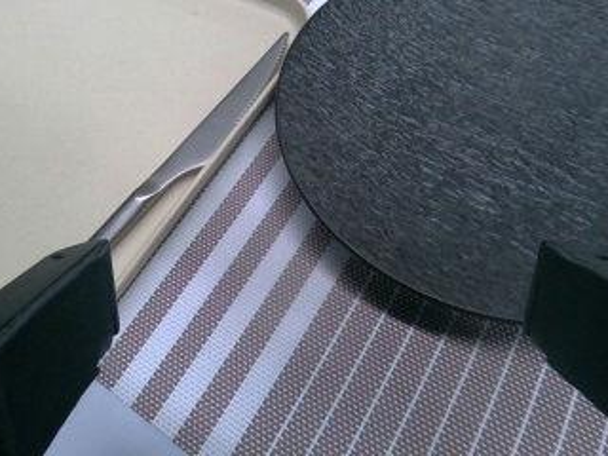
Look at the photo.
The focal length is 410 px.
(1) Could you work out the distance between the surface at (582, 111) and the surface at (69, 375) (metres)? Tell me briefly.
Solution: ~0.24m
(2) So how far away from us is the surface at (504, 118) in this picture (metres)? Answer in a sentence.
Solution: I'd say 0.21m.
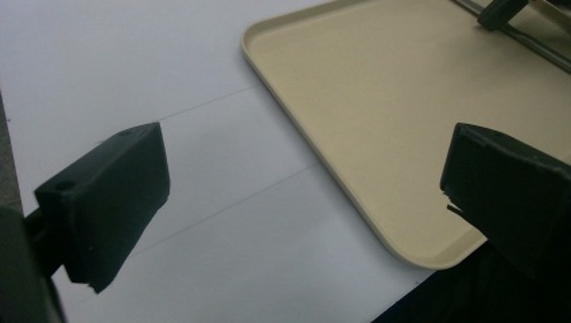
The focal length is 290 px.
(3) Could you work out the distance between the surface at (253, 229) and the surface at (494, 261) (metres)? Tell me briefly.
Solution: ~0.20m
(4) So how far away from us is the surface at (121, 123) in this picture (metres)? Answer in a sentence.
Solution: I'd say 0.24m.
